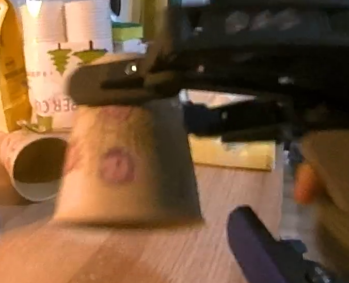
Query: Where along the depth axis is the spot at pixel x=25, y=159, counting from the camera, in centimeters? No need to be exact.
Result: 35cm
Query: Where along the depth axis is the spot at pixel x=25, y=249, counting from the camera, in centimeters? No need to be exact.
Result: 24cm
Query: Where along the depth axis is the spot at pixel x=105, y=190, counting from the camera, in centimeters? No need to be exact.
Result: 13cm
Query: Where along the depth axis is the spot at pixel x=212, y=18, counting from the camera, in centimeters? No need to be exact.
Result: 10cm
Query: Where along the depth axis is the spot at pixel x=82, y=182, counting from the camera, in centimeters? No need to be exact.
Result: 14cm
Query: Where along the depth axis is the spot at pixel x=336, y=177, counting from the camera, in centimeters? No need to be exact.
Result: 12cm
